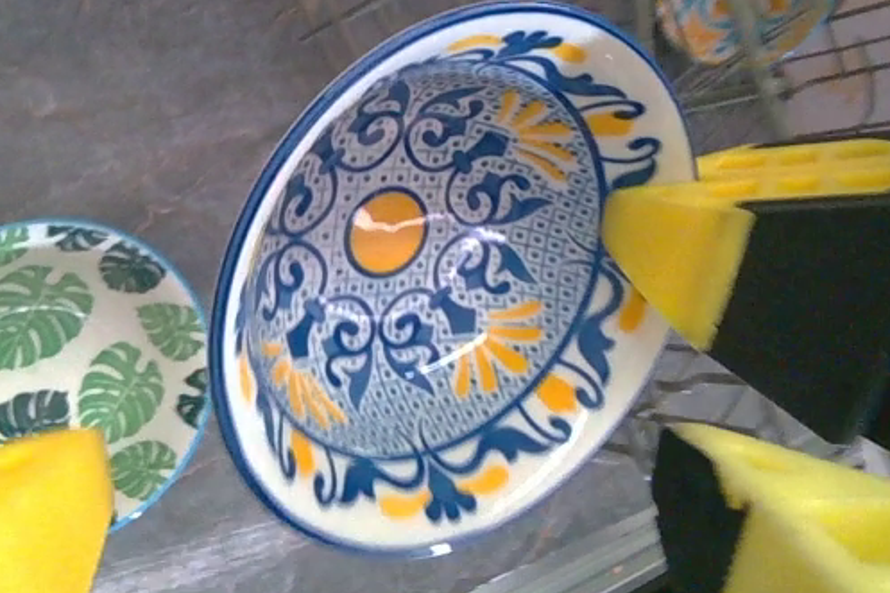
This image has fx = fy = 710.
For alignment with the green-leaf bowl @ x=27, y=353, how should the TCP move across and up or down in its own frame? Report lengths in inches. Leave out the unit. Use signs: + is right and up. -5.8, -4.5
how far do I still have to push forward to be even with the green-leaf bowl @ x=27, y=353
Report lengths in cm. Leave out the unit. 16.7
